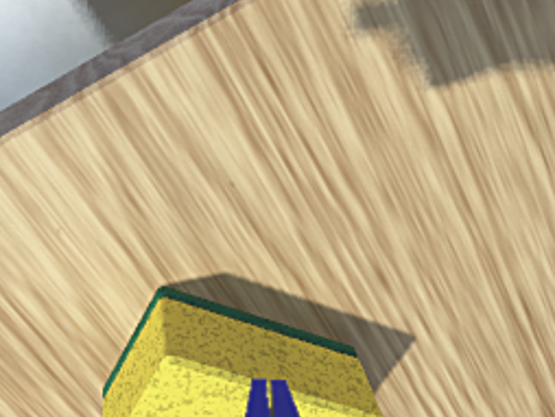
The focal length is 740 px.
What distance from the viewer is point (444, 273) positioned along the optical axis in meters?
0.297

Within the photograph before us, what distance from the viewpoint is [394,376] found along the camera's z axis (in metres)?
0.321

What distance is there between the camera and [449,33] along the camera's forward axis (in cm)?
24.4

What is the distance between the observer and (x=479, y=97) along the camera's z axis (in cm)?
25.8

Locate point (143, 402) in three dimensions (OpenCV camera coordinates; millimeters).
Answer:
(-45, 65, 249)

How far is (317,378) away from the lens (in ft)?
0.900

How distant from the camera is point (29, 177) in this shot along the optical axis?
0.240m

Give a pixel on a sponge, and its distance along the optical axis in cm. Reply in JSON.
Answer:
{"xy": [204, 391], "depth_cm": 25.0}

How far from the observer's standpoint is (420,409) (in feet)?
1.096

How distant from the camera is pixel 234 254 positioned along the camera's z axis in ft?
0.895
